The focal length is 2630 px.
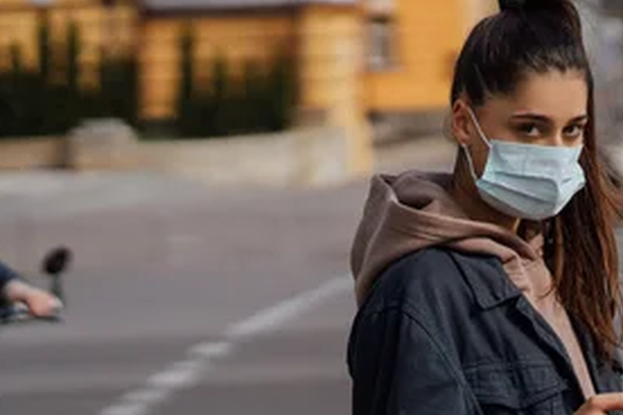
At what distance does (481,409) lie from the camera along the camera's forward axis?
326 cm

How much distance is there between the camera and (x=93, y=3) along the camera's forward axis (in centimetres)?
4107

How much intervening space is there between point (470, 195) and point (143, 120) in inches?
1482

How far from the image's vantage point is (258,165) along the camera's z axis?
40.8 meters

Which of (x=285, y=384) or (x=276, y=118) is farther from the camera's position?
(x=276, y=118)

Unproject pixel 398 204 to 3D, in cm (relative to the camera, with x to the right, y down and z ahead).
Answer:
(11, 0, 334)

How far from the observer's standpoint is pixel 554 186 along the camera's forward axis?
3347 millimetres

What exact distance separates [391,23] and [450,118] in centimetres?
6179

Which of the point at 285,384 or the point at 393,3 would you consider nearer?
the point at 285,384

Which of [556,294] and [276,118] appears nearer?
[556,294]

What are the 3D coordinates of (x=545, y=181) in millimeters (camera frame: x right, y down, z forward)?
(296, -33, 3331)

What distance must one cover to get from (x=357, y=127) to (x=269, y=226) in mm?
16930

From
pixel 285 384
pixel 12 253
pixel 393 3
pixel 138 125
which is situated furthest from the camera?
pixel 393 3

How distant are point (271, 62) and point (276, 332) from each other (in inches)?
1003

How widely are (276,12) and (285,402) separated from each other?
1177 inches

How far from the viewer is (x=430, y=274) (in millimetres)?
3265

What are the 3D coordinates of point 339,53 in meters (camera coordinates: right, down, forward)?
(0.49, -2.66, 45.39)

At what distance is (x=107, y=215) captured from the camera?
3094 centimetres

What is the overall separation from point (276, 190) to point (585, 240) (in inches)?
1362

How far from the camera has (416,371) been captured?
10.5 feet

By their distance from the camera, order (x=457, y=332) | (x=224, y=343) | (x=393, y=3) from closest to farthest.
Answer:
1. (x=457, y=332)
2. (x=224, y=343)
3. (x=393, y=3)

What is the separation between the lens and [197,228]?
30.2 metres

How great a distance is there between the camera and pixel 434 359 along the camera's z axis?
3208 mm
